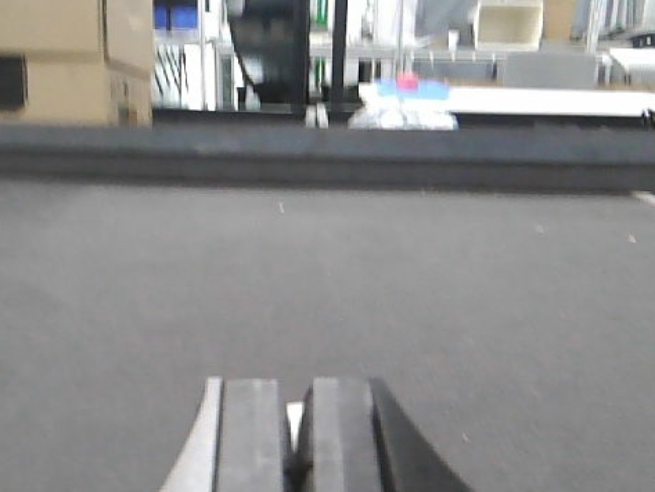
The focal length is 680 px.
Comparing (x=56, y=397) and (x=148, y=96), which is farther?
(x=148, y=96)

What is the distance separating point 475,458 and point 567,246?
1.362ft

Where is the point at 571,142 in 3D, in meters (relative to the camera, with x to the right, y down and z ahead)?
(0.332, -0.142, 0.959)

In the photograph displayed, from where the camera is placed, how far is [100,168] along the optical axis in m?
0.942

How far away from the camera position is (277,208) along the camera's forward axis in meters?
0.844

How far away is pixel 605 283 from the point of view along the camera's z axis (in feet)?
2.107

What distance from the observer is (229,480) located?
0.301ft

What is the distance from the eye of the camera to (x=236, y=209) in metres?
0.833

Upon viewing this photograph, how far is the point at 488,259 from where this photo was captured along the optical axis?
69.3 centimetres

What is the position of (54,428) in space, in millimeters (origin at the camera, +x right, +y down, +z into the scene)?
(-155, 104, 385)

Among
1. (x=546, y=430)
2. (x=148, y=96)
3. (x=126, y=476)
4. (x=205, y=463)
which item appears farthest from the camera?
(x=148, y=96)

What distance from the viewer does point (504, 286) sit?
24.77 inches

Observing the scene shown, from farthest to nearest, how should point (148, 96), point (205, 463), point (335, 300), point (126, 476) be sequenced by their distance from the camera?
point (148, 96)
point (335, 300)
point (126, 476)
point (205, 463)

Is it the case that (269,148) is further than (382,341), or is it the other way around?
(269,148)

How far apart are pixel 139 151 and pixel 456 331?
0.573 m

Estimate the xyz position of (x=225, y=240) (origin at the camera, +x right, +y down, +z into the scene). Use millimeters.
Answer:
(-109, -6, 726)

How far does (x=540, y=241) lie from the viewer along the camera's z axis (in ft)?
2.475

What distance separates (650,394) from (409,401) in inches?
6.09

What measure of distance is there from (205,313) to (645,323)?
0.348m

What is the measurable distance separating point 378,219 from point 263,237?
0.491 ft

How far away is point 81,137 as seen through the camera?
36.34 inches

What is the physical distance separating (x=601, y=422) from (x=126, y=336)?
0.324 meters

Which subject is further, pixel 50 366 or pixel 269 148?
pixel 269 148
